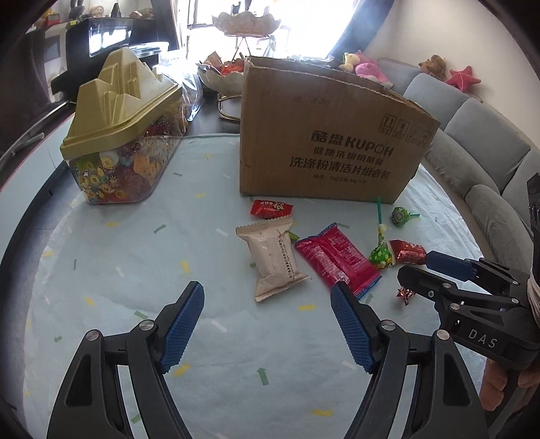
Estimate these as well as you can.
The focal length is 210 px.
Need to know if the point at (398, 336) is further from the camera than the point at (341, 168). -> No.
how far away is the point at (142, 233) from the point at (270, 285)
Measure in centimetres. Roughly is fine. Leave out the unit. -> 15
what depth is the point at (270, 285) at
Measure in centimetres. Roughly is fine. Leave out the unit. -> 16
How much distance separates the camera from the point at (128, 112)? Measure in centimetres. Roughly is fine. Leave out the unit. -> 16
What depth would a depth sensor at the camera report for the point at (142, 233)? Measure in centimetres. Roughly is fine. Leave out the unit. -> 19
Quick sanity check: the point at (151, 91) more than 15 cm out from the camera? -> Yes.
